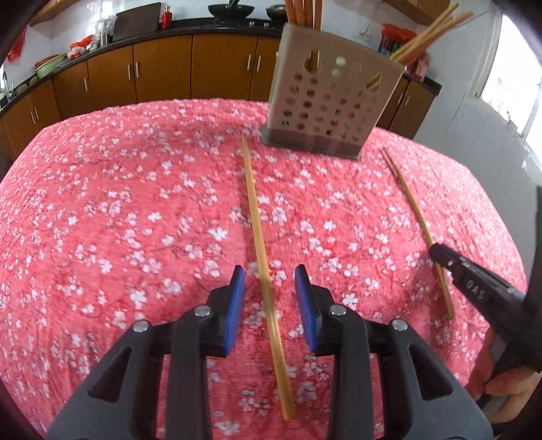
[request] i need the depth for the tablecloth seen at <119, 202>
Answer in centimeters. Use a full sentence.
[reply] Along the camera's viewing axis, the tablecloth seen at <119, 202> is 14.4 centimetres out.
[request] If you stretched a string from the perforated beige utensil holder seen at <324, 97> straight to the tablecloth seen at <119, 202>, how long would it be? Answer in centimeters. Use a full sentence.
[reply] Measured in 3D, the distance from the perforated beige utensil holder seen at <324, 97> to the tablecloth seen at <119, 202> is 21.5 centimetres.
[request] I'd like the distance from the camera to the surface at <312, 396>. Answer in centimeters. Use a full sentence.
[reply] The image puts the surface at <312, 396> at a depth of 8.7 centimetres.
[request] From the camera's point of view, how much farther is the surface at <117, 247> than the surface at <286, 389>? Answer in centimeters. Use a full sentence.
[reply] How much farther the surface at <117, 247> is than the surface at <286, 389> from the camera: 3.2 centimetres.
[request] Find the distance between the surface at <267, 90> and the camera. Answer in centimeters. Use a full sentence.
[reply] The distance from the camera to the surface at <267, 90> is 111.0 centimetres.
[request] distance from the surface at <117, 247> to the surface at <312, 396>? Answer in centimeters. Use a full sentence.
[reply] The surface at <117, 247> and the surface at <312, 396> are 16.2 centimetres apart.
[request] Along the viewing direction, how far away is the surface at <318, 277>? Answer in centimeters. Use a full sentence.
[reply] From the viewpoint of this photo, the surface at <318, 277> is 13.7 centimetres away.
[request] Taking 40 centimetres as the threshold, is the perforated beige utensil holder seen at <324, 97> beyond it from the camera? Yes or no?
[reply] No.
